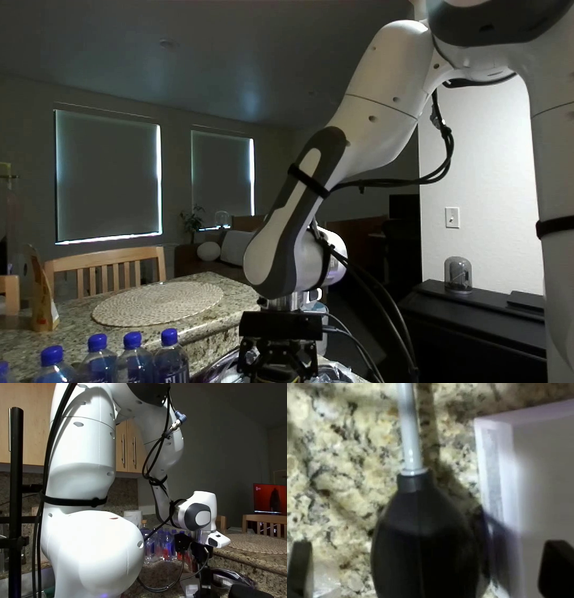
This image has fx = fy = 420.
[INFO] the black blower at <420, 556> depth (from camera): 19.2 centimetres.
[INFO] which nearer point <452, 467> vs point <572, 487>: Point <572, 487>.
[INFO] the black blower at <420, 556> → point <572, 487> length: 7.2 centimetres.
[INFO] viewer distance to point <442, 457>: 23.2 centimetres.
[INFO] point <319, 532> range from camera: 22.4 centimetres.
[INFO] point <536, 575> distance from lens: 20.6 centimetres.
